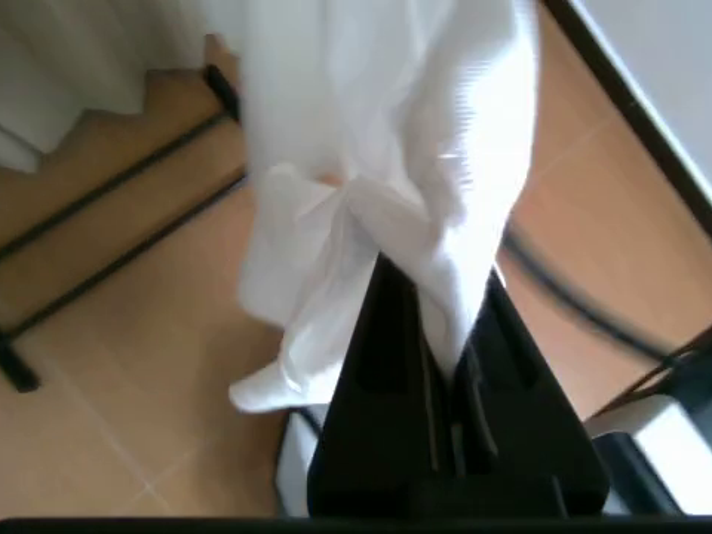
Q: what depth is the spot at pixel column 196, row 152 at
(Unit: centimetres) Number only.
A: 121
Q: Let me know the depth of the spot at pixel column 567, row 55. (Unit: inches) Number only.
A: 57
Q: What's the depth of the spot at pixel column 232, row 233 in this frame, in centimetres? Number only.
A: 120
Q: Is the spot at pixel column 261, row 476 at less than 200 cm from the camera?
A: Yes
